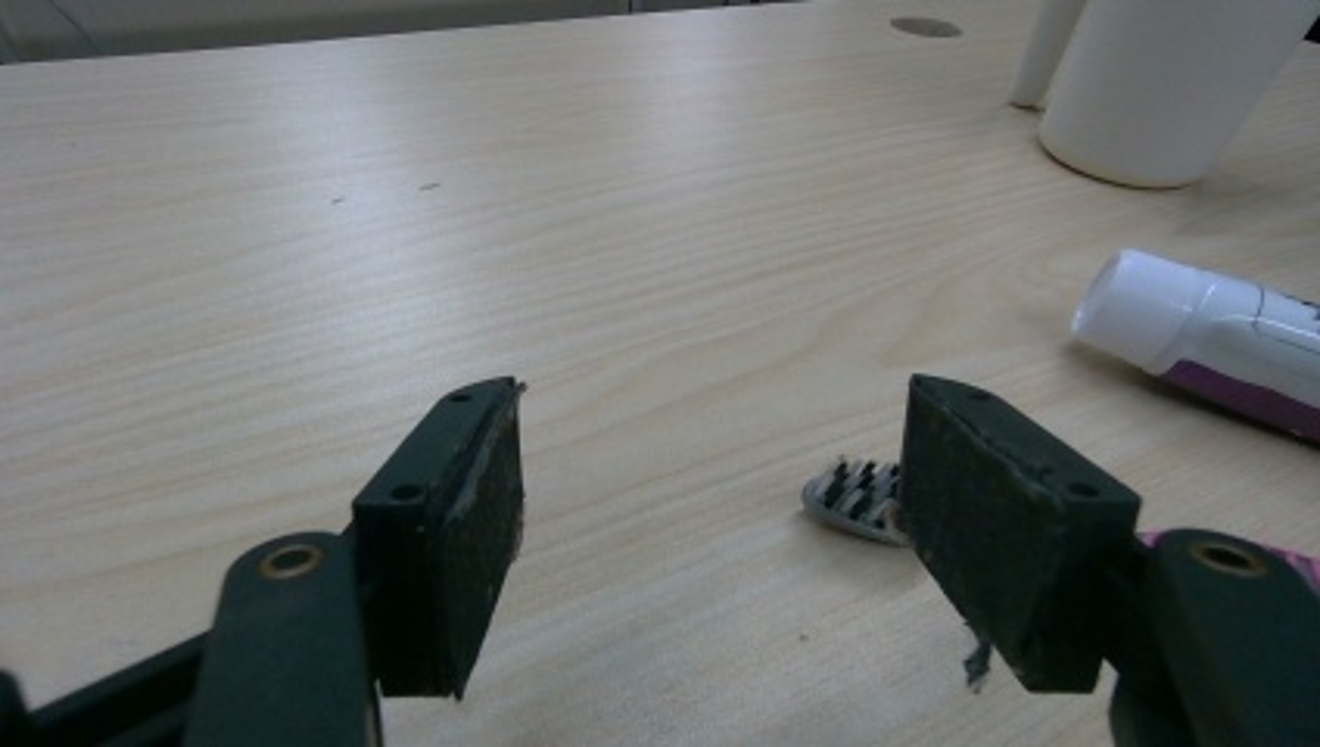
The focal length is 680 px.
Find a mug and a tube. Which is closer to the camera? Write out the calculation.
Mug: at (1172, 63), depth ≈ 24.9 cm
Tube: at (1212, 331), depth ≈ 16.5 cm
Comparison: 16.5 < 24.9
Closer: tube
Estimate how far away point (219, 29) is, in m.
1.274
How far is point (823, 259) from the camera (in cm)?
23.0
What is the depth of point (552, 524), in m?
0.145
